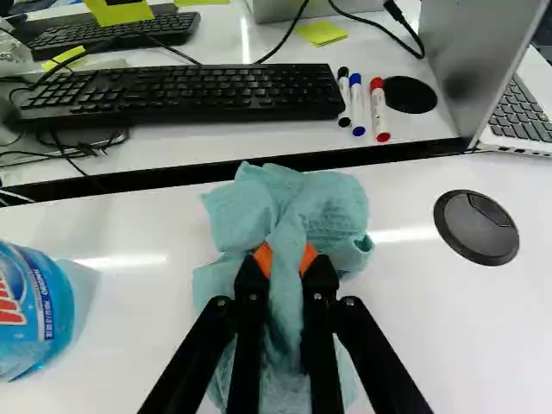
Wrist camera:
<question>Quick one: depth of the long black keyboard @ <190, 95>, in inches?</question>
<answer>10.5 in, roughly.</answer>
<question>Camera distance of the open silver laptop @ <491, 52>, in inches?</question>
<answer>Close to 7.7 in.</answer>
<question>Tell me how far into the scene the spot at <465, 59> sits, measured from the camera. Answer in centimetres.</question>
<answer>About 24.4 cm from the camera.</answer>
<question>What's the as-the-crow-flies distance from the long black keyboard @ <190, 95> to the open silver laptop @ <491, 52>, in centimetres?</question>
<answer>Straight line: 33.8 cm.</answer>
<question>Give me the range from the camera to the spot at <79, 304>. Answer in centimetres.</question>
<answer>19.0 cm.</answer>
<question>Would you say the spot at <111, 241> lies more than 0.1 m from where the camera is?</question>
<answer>Yes</answer>
